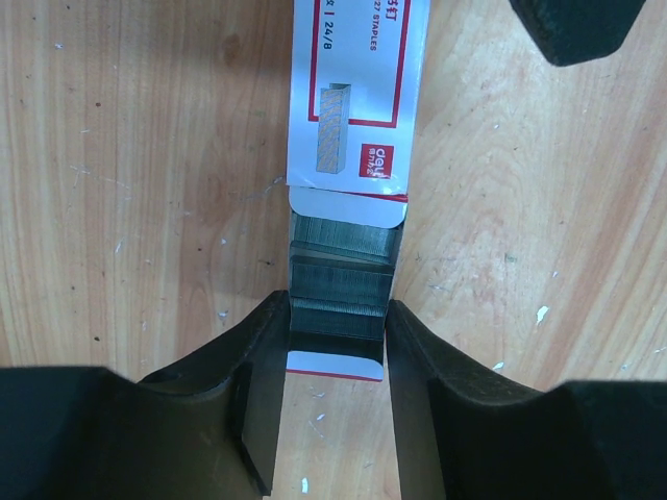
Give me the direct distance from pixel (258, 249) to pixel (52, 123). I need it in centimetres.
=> 8.3cm
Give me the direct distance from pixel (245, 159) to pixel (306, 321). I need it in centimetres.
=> 6.0cm
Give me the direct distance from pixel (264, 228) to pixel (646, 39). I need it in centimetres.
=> 13.4cm
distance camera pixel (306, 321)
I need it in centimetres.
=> 14.6cm
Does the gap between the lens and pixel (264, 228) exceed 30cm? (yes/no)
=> no
